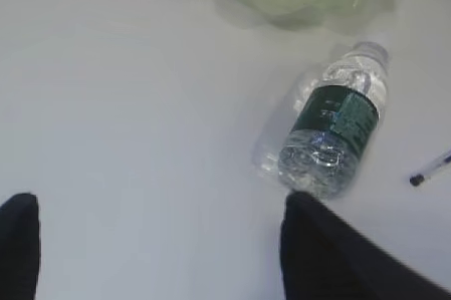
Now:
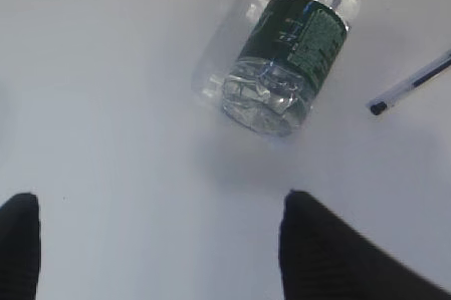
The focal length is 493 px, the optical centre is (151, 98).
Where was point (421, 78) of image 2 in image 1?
out of view
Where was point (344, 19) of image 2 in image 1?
[374, 102]
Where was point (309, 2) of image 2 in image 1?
[344, 88]
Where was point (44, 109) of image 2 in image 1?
[131, 179]
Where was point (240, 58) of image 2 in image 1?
[291, 133]
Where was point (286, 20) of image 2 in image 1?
[326, 102]
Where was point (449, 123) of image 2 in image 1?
out of view
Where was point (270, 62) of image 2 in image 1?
[316, 132]
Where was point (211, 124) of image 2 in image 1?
[271, 192]
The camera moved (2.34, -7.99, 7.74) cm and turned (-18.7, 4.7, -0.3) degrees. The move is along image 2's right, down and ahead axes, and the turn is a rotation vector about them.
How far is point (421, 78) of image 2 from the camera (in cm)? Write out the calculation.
Match in image 1: out of view, so can't triangulate
Depth by eye ≈ 38.4 cm
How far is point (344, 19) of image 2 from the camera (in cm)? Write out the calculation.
Match in image 1: (374, 102)
Lens distortion: small
Corrected for the turn = (374, 102) rotated by (18.7, -4.7, 0.3) degrees = (337, -61)
Disparity in y = -61 − 19 = -80 px
Pixels from centre = -61 − 98 = -159 px
Depth = (focal length × move down − pixels from centre × move ahead) ÷ disparity = (493 × (-7.99) − (-159) × 7.74) ÷ (-80) = (-3939.07 − (-1230.66)) ÷ (-80) = -2708.41 ÷ (-80) = 33.9 cm
